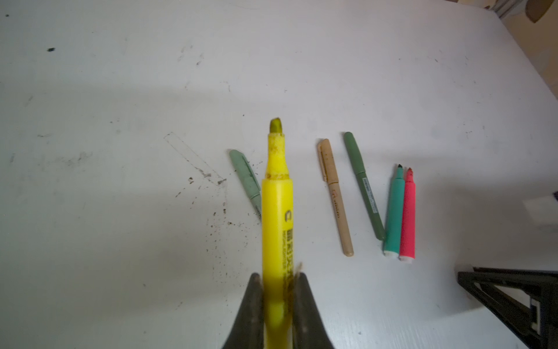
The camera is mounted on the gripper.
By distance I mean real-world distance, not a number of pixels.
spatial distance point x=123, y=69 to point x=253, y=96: 164 millimetres
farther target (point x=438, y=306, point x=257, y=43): point x=257, y=43
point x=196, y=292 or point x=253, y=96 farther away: point x=253, y=96
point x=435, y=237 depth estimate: 253 millimetres
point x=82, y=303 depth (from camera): 161 millimetres
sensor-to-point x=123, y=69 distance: 243 millimetres
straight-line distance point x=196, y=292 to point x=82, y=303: 90 millimetres
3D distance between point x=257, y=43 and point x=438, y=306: 408 millimetres
